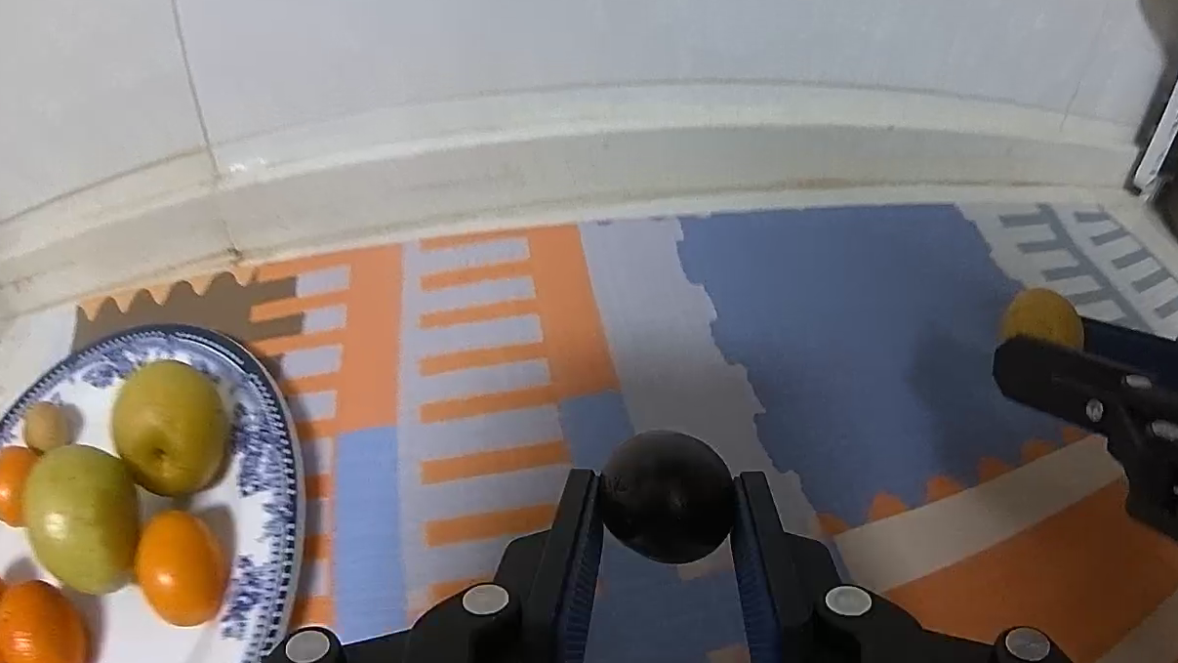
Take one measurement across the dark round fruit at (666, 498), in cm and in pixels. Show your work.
Physical span ≈ 2.6 cm
Endpoints: (660, 562), (674, 431)
Apparent span = sqrt((674 - 660)^2 + (562 - 431)^2) = 132 px
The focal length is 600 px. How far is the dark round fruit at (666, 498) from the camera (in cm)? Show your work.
Depth = focal length * physical span / apparent span = 600 * 2.6 / 132 = 11.8 cm
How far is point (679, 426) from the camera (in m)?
0.220
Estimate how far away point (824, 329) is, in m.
0.263
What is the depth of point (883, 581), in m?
0.179
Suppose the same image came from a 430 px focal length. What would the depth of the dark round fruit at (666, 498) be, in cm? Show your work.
Depth = focal length * physical span / apparent span = 430 * 2.6 / 132 = 8.5 cm
